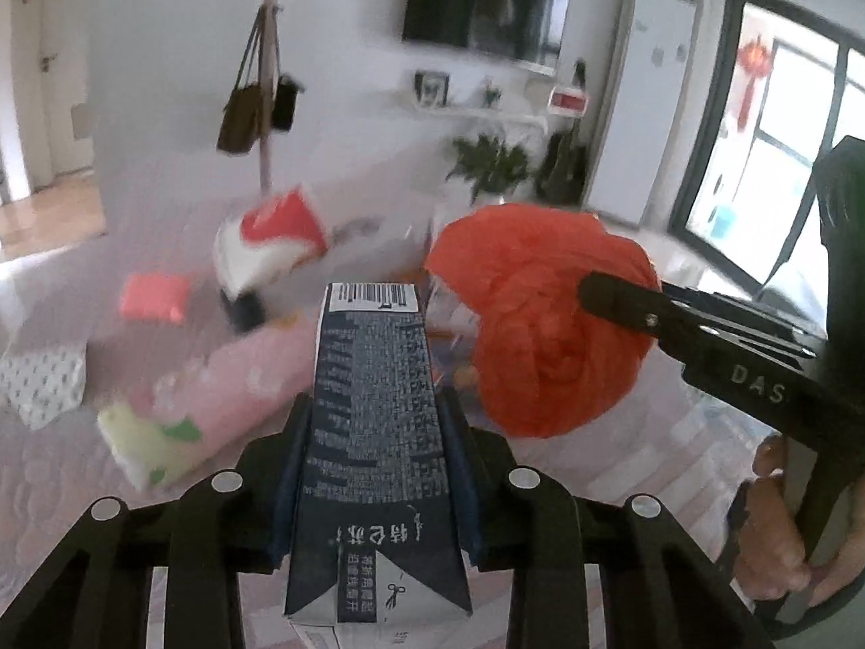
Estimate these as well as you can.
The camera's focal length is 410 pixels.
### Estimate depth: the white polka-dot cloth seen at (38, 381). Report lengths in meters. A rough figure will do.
0.20 m

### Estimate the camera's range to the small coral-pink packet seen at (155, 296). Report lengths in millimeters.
278 mm

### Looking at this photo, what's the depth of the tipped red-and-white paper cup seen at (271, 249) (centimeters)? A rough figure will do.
25 cm

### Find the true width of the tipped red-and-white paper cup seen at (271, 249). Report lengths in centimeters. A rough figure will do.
7 cm

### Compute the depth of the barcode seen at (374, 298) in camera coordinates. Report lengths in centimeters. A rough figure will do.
16 cm

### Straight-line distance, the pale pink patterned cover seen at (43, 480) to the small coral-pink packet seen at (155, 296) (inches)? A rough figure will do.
6 in

